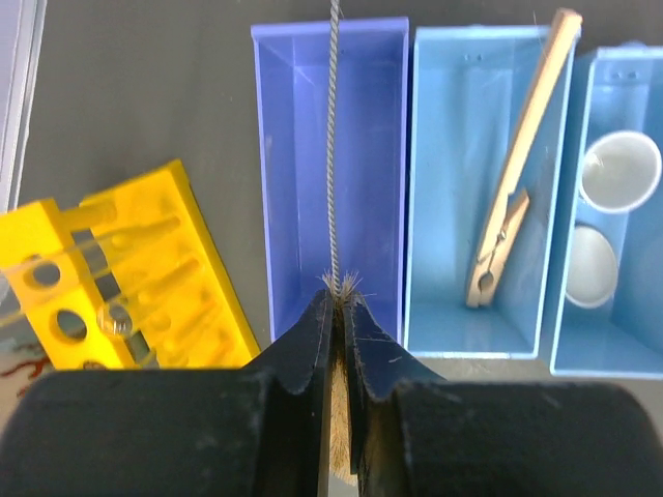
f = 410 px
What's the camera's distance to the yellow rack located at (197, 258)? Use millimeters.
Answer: 284
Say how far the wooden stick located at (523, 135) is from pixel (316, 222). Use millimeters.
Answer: 140
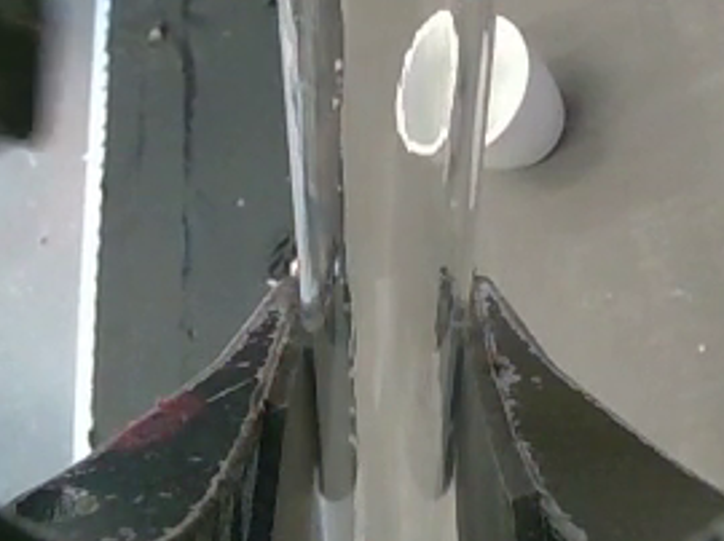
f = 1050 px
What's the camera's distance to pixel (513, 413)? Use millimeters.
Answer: 96
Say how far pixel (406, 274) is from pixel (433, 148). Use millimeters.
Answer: 15
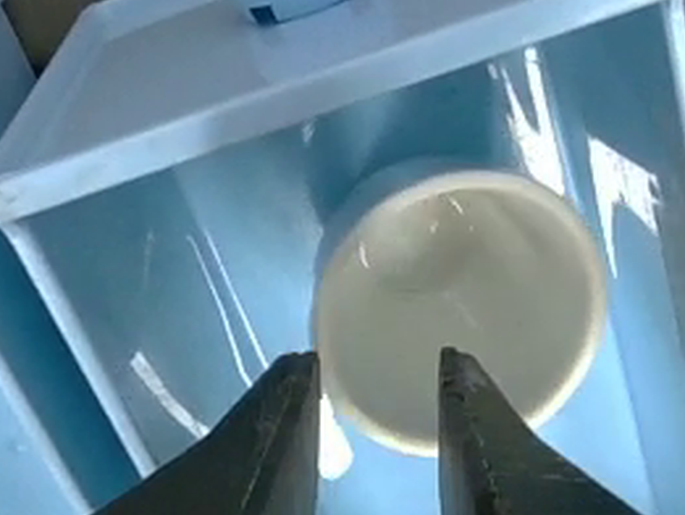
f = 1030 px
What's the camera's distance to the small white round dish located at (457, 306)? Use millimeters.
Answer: 168
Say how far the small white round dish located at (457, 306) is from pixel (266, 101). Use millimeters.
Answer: 76
